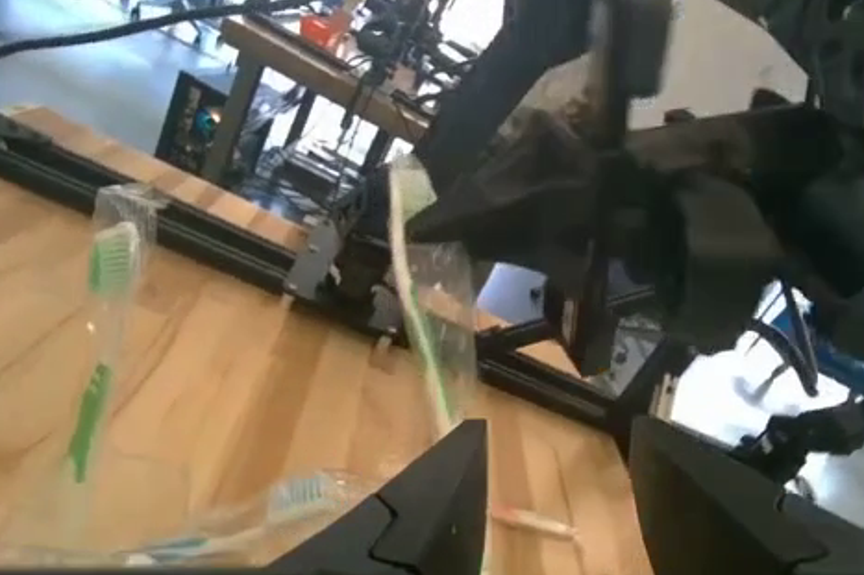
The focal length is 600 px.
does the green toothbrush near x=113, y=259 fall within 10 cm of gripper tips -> no
